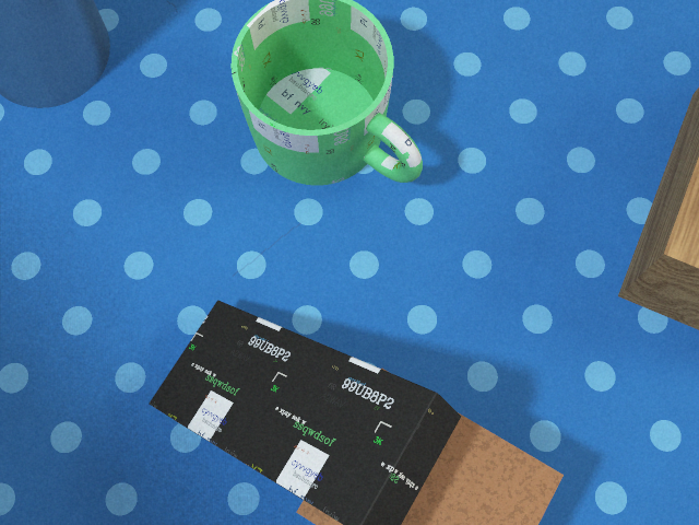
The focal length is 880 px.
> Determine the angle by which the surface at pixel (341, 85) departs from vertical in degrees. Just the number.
90
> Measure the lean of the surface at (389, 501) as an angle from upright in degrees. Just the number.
36
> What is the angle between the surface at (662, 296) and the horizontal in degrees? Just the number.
90
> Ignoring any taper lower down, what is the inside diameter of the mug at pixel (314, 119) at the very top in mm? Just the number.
67
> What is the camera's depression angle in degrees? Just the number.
72
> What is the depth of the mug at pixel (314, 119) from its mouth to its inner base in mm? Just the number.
59
